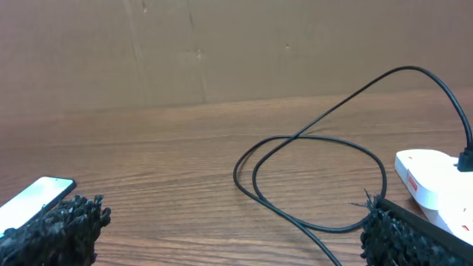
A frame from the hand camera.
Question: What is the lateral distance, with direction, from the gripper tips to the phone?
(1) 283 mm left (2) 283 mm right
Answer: 1

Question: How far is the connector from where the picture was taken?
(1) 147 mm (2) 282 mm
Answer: 2

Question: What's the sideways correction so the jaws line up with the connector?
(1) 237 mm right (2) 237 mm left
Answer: 1

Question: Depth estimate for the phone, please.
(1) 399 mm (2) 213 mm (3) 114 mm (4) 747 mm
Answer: 1

